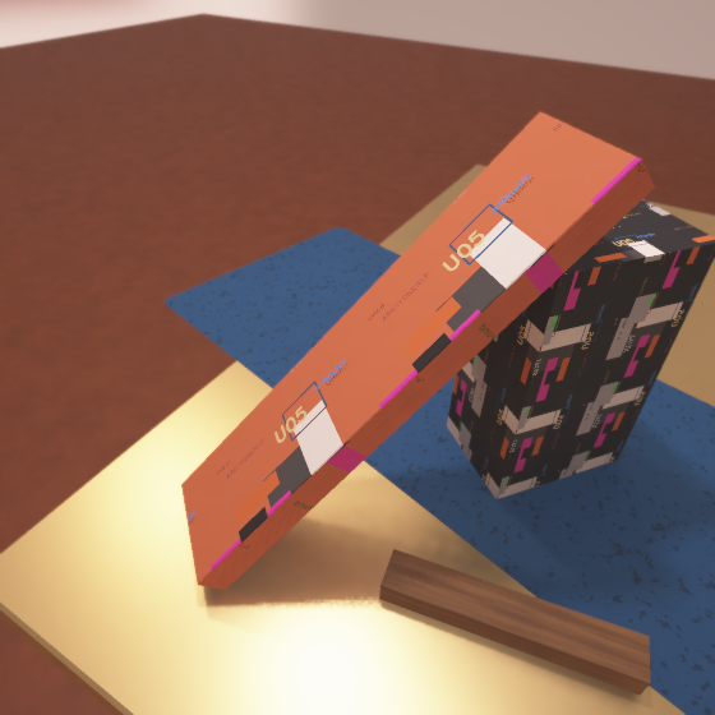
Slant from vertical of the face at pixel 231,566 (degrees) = 0
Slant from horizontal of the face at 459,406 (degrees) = 90
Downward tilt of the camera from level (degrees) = 39
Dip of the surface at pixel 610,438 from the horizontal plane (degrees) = 90
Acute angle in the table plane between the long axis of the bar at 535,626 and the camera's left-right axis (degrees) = 21
